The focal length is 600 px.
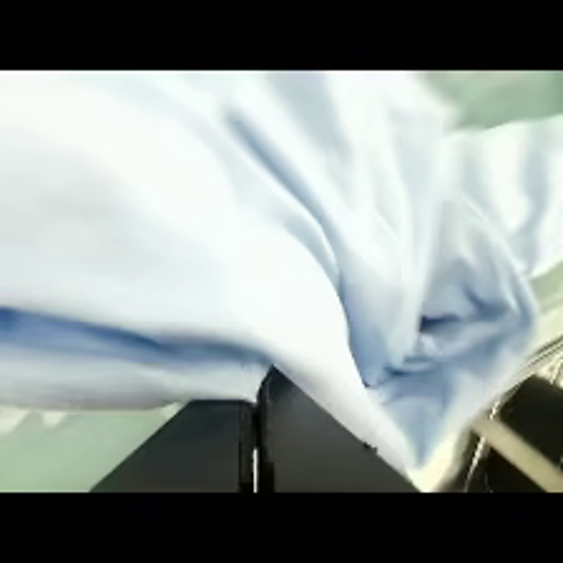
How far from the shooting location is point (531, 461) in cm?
57.3

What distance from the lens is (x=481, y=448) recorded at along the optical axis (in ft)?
2.154

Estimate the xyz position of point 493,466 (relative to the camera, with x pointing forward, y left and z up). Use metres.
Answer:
(0.671, -0.257, -0.195)

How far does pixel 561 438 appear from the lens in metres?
0.580

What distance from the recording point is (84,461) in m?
0.278

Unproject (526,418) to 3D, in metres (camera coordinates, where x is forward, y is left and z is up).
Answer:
(0.615, -0.269, -0.130)

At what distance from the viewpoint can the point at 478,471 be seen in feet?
2.199

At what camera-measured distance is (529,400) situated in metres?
0.630

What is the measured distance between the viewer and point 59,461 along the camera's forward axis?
10.58 inches

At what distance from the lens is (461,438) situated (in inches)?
24.64

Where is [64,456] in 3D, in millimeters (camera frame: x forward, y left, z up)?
(270, 89, -74)

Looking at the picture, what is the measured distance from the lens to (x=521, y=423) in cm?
61.3
